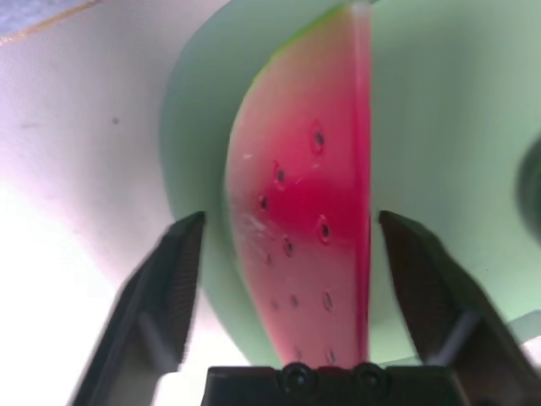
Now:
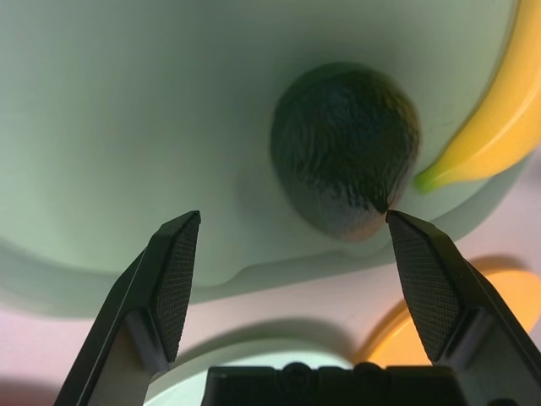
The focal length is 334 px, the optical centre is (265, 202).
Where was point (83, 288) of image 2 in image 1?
hidden
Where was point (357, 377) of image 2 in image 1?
on the gripper
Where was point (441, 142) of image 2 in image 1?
out of view
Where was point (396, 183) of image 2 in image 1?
out of view
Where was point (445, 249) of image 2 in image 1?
on the gripper
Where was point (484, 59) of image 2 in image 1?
out of view
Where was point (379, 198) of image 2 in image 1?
out of view
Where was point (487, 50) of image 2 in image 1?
out of view
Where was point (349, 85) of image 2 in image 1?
out of view
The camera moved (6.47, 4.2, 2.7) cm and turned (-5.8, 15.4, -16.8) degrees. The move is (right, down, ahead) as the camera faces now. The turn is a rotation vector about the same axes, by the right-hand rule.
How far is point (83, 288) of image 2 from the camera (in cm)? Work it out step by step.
Same point in image 1: hidden, so can't triangulate
Depth by eye ≈ 16.8 cm
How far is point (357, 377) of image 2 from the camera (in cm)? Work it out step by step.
Same point in image 1: it moves with the camera, so can't triangulate
Depth by eye ≈ 6.3 cm
